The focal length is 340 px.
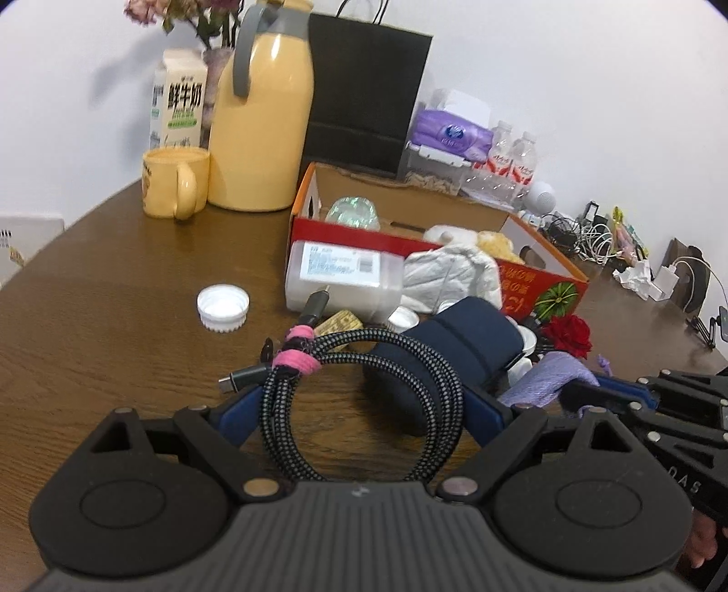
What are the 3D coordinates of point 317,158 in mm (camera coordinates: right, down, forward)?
(-76, -250, 544)

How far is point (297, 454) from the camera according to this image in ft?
0.40

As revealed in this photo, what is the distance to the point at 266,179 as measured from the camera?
42.0 centimetres

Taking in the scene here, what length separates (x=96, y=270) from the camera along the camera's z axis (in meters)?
0.26

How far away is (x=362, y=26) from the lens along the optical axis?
420 mm

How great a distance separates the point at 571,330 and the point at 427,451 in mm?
271

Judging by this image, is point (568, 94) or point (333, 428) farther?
point (568, 94)

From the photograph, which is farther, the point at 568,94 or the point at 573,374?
the point at 568,94

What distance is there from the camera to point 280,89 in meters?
0.36

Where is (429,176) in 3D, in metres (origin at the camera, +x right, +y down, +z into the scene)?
(0.118, -0.224, 0.558)

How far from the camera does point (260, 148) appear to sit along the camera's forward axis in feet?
1.28

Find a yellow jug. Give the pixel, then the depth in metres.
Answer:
(263, 131), 0.380 metres

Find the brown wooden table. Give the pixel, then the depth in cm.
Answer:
(113, 329), 20.8 cm

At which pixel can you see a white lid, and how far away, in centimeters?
(222, 308), 23.5 centimeters

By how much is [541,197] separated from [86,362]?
0.81m

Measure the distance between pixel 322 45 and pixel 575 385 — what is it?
1.889 feet

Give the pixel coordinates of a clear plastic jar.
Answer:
[341, 277]

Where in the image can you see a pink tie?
(296,353)

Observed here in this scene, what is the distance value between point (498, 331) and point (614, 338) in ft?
0.94

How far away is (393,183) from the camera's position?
47.2 cm

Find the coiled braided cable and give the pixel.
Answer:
(359, 405)

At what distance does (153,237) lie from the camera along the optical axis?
1.085ft

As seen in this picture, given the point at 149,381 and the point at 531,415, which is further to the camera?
the point at 149,381
